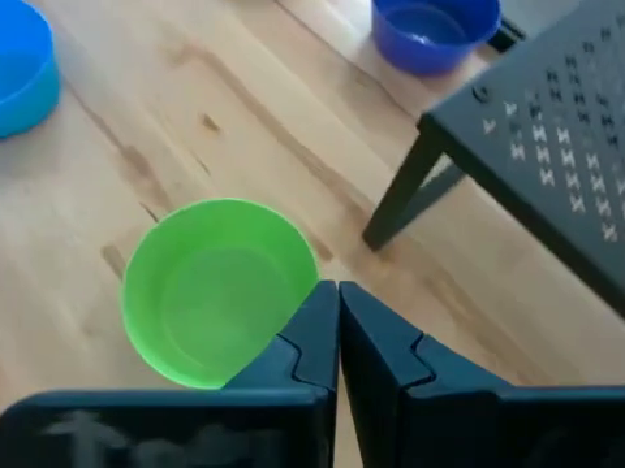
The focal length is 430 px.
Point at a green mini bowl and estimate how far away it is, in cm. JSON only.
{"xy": [223, 277], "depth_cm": 30.3}
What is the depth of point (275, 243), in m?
0.298
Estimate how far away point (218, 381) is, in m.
0.276
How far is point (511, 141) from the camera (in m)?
0.183
